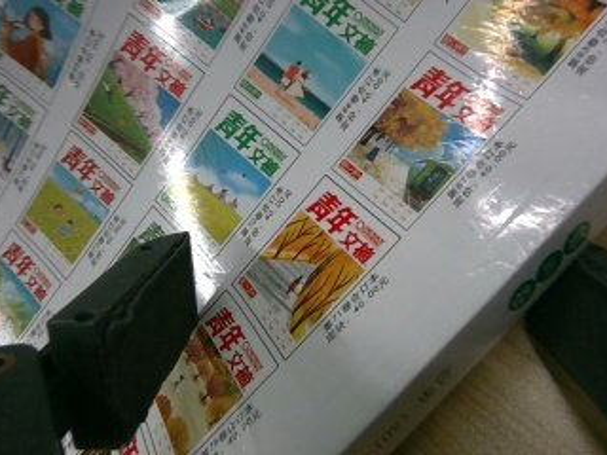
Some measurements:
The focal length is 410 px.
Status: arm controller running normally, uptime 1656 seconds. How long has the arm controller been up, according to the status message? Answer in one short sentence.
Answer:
The arm controller has been up for 1656 seconds.
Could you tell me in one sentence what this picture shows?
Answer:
It shows a close-up, tilted view of a shiny white surface printed with rows of small colourful magazine covers and Chinese text, with dark gripper parts at the edges.
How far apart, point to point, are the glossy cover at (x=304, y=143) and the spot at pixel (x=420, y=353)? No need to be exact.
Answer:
approx. 0.05 m
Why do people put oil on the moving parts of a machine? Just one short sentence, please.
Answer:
Oil reduces friction between the parts, so they run smoothly and wear out more slowly.
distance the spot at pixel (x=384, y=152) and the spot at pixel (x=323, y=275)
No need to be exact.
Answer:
approx. 0.03 m
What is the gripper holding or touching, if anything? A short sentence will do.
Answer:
The gripper doesn't appear to be holding anything, though its dark fingers are close to the glossy printed surface.
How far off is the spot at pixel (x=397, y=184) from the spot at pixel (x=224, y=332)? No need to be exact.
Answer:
approx. 0.05 m
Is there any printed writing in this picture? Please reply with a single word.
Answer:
Yes
